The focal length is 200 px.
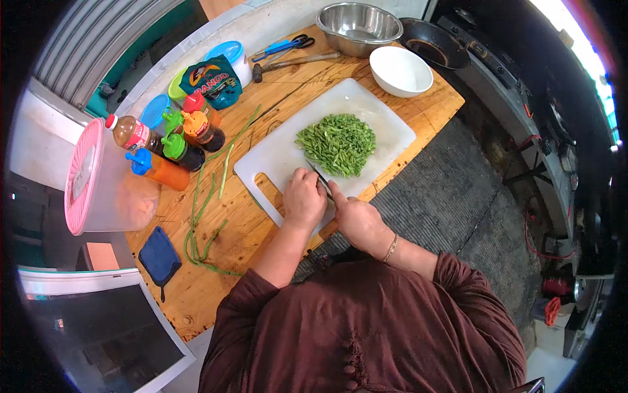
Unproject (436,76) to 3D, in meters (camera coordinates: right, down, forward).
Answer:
(0.403, -0.392, 0.508)

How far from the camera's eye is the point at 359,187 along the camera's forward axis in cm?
43.9

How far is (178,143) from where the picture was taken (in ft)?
1.193

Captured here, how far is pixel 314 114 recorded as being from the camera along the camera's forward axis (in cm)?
47.5

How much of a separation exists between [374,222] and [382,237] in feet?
0.102

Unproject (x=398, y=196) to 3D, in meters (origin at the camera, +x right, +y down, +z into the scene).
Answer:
(0.529, 0.028, 1.247)

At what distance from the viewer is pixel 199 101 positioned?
15.28 inches

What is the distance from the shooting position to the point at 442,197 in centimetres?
123.8

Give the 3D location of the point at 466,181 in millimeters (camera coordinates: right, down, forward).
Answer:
(1151, -85, 1247)

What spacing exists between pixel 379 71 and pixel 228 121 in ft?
1.377

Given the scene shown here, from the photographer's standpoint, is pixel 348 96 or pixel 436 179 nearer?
pixel 348 96

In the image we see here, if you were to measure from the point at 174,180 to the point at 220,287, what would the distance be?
0.953ft

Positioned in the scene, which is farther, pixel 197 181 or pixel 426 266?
pixel 197 181

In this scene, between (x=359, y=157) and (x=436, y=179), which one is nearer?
(x=359, y=157)

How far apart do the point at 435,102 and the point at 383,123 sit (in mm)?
211

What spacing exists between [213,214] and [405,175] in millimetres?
1201

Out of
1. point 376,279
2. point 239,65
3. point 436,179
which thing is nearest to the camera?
point 376,279

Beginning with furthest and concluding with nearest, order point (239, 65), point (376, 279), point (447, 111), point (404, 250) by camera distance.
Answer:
point (447, 111) → point (239, 65) → point (404, 250) → point (376, 279)

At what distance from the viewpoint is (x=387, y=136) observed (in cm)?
45.4

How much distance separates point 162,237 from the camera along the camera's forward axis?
42.4cm

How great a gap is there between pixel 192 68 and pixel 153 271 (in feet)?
1.777

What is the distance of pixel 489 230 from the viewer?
1.174 meters

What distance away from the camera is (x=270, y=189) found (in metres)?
0.452
